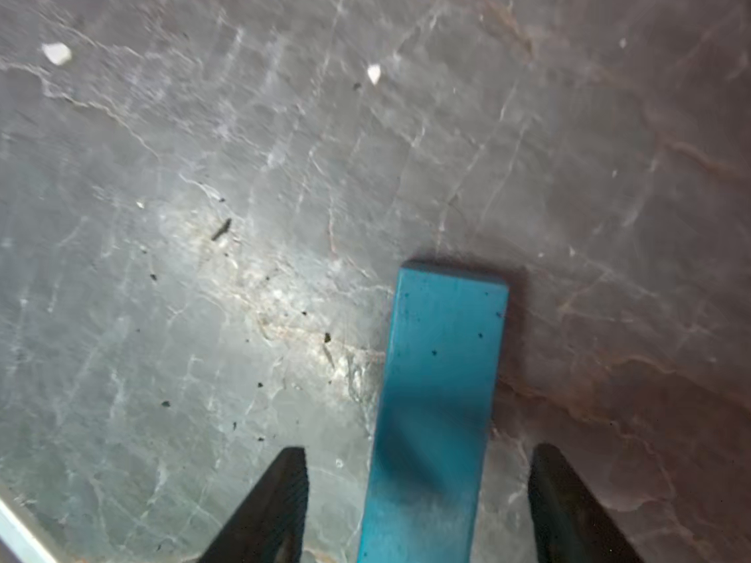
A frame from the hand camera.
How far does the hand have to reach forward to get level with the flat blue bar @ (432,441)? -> 0.8 inches
